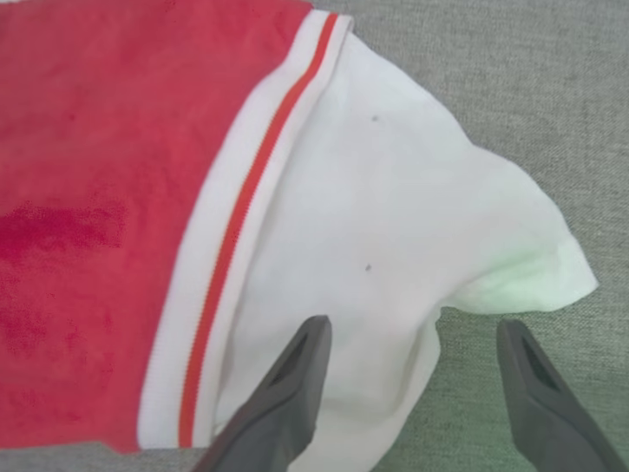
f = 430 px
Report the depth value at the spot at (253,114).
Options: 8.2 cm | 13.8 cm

13.8 cm

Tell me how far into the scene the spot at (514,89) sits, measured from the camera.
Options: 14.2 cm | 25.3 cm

14.2 cm

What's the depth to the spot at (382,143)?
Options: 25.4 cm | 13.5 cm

13.5 cm

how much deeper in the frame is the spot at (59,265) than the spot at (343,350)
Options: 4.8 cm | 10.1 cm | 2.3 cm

2.3 cm

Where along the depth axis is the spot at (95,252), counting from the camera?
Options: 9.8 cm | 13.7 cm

13.7 cm

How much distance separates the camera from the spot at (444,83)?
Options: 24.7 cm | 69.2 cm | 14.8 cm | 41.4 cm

14.8 cm

